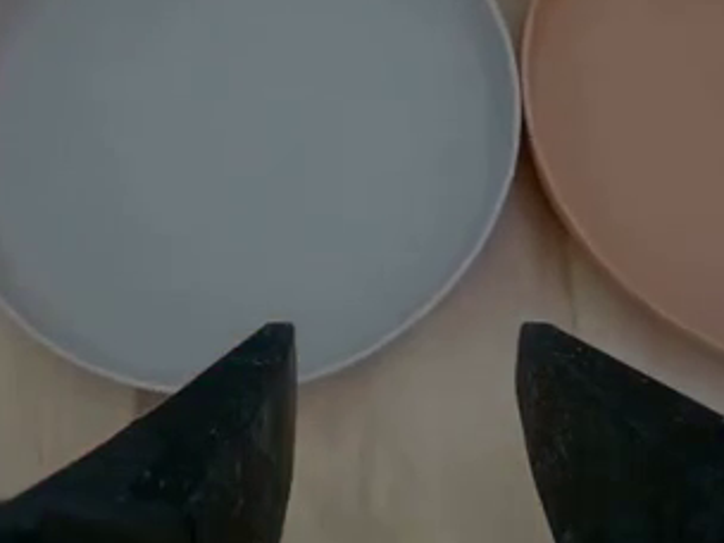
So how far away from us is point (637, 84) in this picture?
Approximately 0.259 m
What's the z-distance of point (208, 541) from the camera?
Approximately 0.064 m
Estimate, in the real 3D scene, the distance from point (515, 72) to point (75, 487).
Approximately 0.211 m
